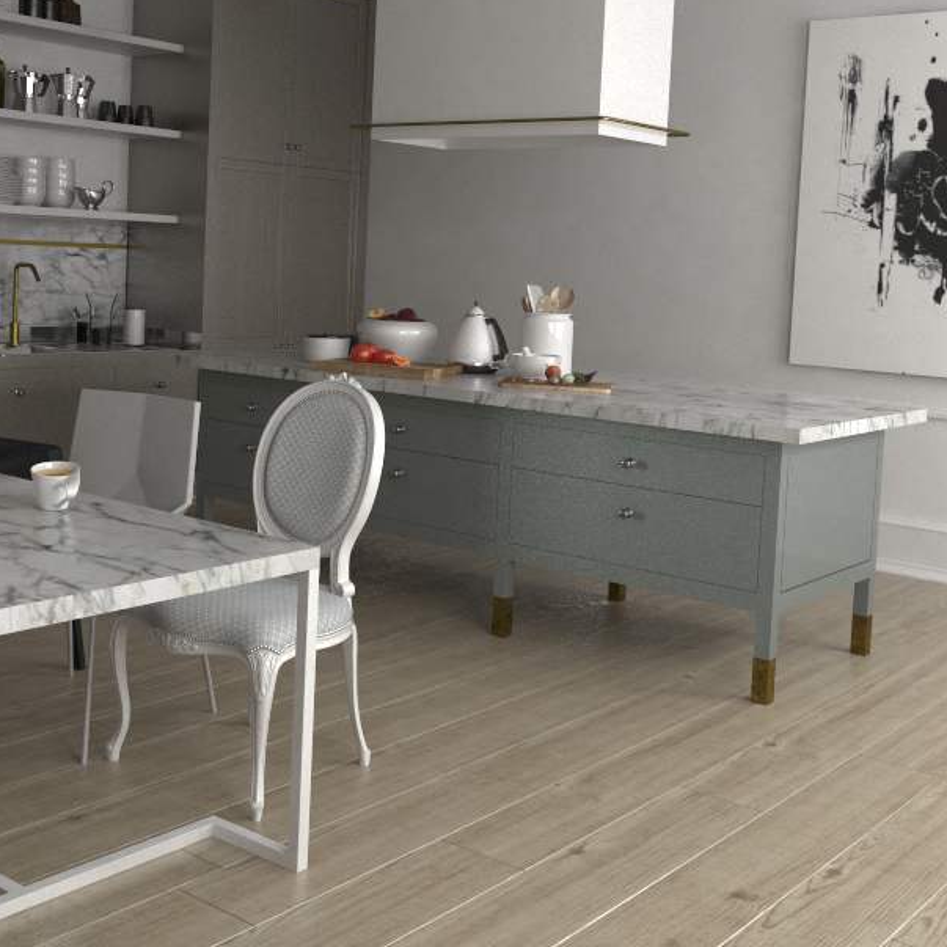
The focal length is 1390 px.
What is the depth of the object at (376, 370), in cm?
443.5
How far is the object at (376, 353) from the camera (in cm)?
442.3
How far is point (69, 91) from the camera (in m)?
5.700
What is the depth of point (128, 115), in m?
5.991
